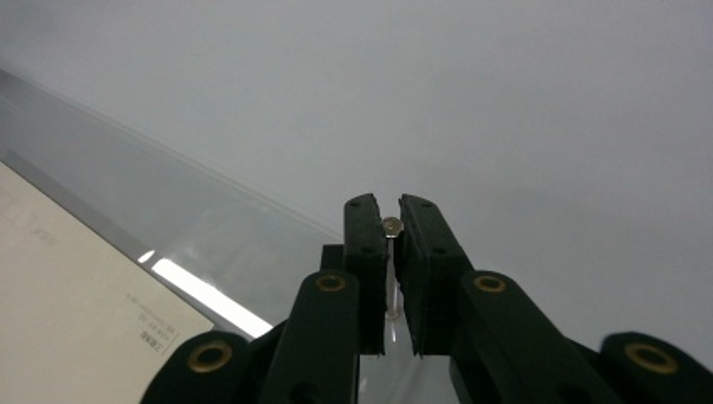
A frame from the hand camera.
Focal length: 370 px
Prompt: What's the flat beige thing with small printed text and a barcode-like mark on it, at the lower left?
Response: A sheet of paper or cardboard

Prompt: Checking: how far is point (128, 265) from my camera right now, in cm? Leave out the unit.
Response: 17

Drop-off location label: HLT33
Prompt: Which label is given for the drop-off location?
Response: The drop-off location label is HLT33.

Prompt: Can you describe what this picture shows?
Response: A black gripper with brass-coloured rings at its joints has a small, shiny pin-like piece between its jaws, above a pale surface with a clear sheet and a beige printed sheet at the left.

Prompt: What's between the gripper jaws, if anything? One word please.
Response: Pin

Prompt: how far apart the spot @ (185, 219) and point (523, 17)
Use cm. Leave out the unit.
Response: 19

